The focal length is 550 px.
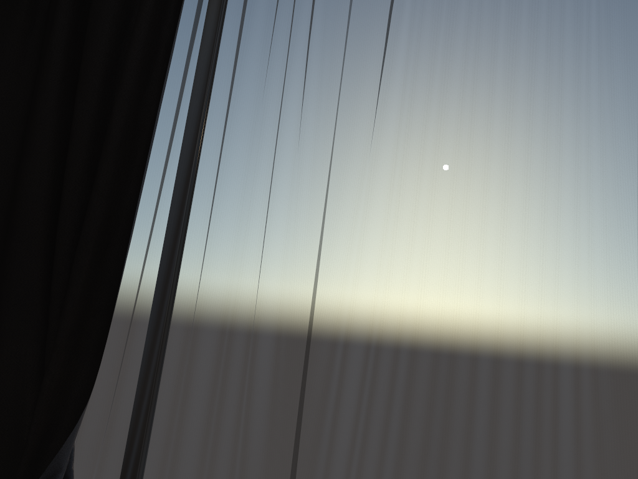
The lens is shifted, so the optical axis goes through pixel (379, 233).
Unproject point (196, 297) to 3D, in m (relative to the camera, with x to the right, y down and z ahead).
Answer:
(-0.72, 0.25, 2.15)

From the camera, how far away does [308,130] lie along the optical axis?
2.15 metres

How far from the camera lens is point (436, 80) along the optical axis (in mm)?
2097

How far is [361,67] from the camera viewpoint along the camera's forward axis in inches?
85.0

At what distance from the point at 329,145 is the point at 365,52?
0.41 metres

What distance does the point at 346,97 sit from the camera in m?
2.15

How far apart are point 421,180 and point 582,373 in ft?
2.83

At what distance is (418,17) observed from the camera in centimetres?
215

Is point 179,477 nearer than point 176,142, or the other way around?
point 179,477

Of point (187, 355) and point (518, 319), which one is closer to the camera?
point (518, 319)

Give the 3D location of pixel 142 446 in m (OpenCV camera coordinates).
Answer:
(-0.86, 0.77, 2.00)

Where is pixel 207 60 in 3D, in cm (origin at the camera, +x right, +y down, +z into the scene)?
(-74, -75, 237)

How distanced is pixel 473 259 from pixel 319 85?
946 millimetres

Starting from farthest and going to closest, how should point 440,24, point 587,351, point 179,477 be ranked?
point 440,24 > point 179,477 > point 587,351

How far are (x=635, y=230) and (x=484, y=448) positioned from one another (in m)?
0.86

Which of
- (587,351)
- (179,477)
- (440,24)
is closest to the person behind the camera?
(587,351)

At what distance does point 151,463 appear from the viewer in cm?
201

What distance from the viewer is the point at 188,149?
229 centimetres

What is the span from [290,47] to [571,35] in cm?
108

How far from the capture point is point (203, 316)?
205 cm

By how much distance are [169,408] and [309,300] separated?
0.68 metres

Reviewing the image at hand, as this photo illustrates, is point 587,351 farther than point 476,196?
No

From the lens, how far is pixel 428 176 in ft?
6.48
